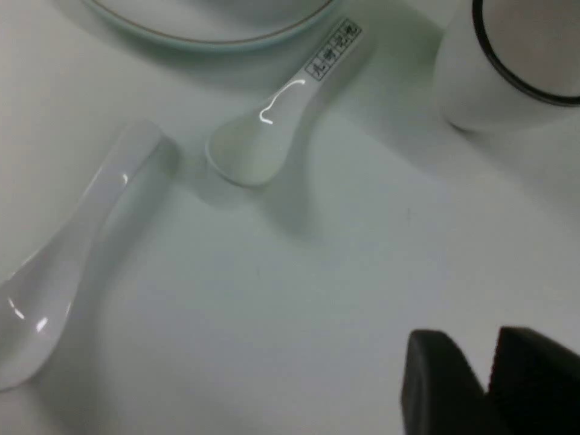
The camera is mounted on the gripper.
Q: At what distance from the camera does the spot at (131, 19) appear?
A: Around 283 millimetres.
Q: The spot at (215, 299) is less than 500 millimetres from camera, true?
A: Yes.
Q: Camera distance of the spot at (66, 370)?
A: Around 255 millimetres.
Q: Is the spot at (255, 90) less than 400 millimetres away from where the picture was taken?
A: Yes.
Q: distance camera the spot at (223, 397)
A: Around 265 millimetres.
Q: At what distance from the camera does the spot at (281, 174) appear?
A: Around 296 millimetres.
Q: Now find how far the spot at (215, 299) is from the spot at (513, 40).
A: Around 197 millimetres.
